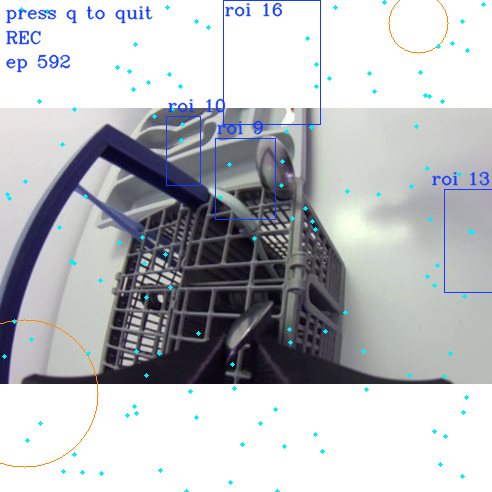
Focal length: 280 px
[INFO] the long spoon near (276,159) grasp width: 1.9cm
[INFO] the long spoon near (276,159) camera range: 13.7cm
